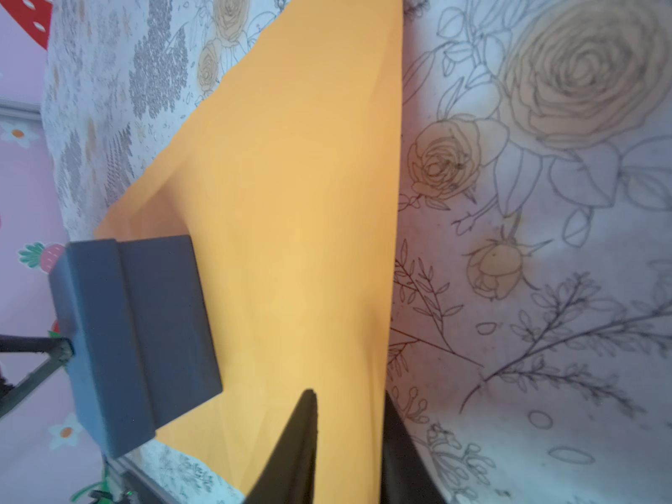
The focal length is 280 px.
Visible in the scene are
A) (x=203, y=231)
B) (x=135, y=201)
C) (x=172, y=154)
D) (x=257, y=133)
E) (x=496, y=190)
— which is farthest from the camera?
(x=135, y=201)

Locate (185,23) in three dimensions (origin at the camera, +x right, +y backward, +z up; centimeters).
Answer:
(-10.8, -20.3, 15.4)

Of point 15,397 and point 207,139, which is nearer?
point 207,139

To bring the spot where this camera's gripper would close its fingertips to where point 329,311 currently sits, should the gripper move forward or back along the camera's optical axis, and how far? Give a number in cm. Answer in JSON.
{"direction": "forward", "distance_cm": 4.6}

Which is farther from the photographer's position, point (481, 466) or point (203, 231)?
point (203, 231)

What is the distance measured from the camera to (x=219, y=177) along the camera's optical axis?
0.196m

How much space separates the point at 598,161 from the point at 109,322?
0.257 meters

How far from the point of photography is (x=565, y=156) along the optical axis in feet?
0.256

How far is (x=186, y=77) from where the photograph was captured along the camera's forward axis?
0.691ft

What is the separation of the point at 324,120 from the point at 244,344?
148 millimetres

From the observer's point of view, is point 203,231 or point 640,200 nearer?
point 640,200

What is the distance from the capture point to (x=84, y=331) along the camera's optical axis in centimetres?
18.3

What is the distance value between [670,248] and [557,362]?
4.1cm

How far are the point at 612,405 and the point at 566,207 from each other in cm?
5.5

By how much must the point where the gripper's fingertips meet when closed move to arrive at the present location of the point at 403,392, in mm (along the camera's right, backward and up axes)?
(28, -29, -9)

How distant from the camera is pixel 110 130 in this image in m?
0.347

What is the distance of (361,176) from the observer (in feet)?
0.395

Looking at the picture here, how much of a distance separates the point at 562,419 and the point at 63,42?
2.320ft

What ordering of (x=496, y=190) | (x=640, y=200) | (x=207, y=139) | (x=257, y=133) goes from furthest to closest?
(x=207, y=139), (x=257, y=133), (x=496, y=190), (x=640, y=200)

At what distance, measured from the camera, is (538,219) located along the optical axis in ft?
0.276

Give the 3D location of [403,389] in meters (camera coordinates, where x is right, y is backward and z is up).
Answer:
(0.030, -0.124, -0.056)

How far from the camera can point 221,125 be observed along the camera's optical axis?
7.33 inches

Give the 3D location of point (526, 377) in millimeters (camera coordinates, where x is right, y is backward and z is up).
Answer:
(63, -92, -39)

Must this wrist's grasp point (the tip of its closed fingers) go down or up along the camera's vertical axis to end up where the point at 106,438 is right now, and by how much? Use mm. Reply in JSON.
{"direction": "down", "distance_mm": 60}

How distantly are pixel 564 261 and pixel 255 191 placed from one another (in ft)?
0.489

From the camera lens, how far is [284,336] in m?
0.166

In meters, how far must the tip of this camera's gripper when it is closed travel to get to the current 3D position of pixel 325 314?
0.052
